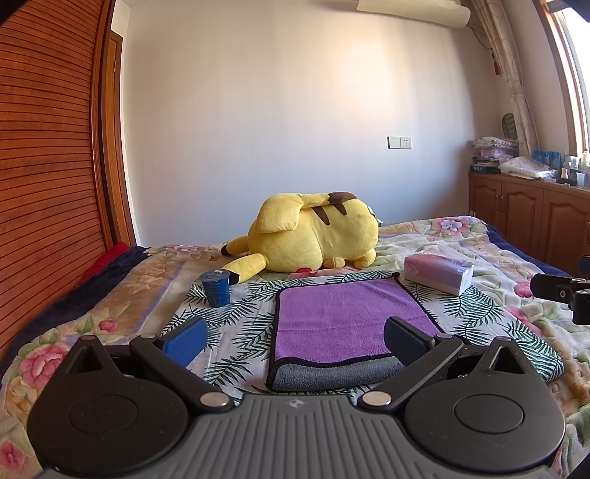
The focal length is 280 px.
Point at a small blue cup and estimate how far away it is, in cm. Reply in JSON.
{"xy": [216, 289], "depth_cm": 53.4}
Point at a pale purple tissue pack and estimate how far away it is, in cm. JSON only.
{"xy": [439, 273], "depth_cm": 53.0}
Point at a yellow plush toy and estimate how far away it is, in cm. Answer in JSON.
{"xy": [313, 236], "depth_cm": 74.4}
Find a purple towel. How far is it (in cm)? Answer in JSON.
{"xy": [343, 321], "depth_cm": 46.5}
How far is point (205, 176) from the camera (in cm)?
164.1
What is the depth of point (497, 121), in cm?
151.1
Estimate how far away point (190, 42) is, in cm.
133.2
